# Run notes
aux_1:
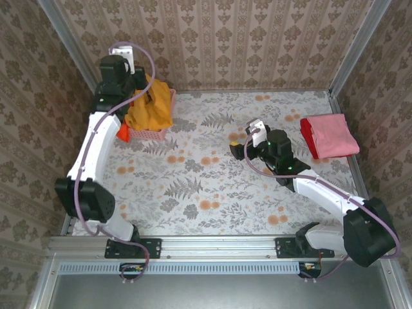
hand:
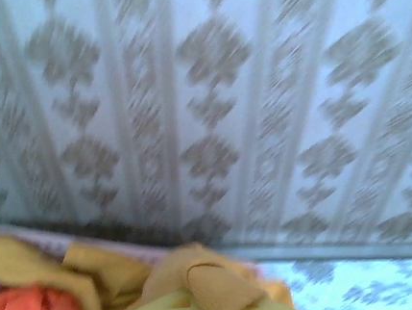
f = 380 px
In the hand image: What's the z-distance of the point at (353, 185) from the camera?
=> Around 48.2 cm
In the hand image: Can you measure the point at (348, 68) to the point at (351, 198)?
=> Around 20.1 cm
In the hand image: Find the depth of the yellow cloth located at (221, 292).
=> Around 8.4 cm
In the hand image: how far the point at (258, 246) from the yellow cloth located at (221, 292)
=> Around 49.0 cm
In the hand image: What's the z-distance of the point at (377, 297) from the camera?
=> Around 48.6 cm
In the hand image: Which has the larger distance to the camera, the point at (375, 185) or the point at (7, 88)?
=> The point at (375, 185)
